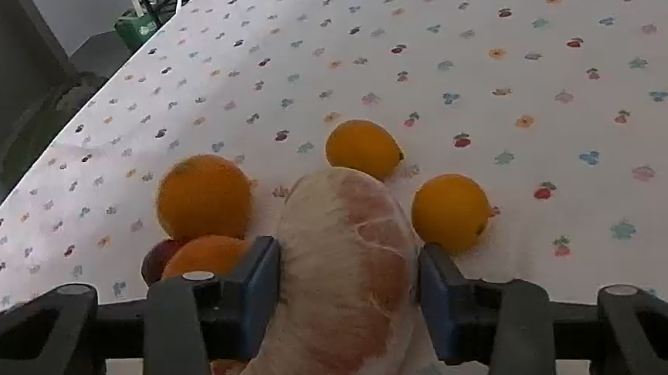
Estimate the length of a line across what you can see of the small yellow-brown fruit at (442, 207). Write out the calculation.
Real size ≈ 2.5 cm
Edge pixels: (415, 194), (485, 228)
Apparent size = sqrt((485 - 415)^2 + (228 - 194)^2) = 78 px
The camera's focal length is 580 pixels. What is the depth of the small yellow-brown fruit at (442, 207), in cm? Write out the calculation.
Depth = focal length * real size / apparent size = 580 * 2.5 / 78 = 18.6 cm
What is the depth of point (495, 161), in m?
0.209
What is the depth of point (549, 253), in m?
0.170
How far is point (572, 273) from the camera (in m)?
0.161
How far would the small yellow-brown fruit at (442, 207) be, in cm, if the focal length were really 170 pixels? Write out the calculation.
Depth = focal length * real size / apparent size = 170 * 2.5 / 78 = 5.4 cm
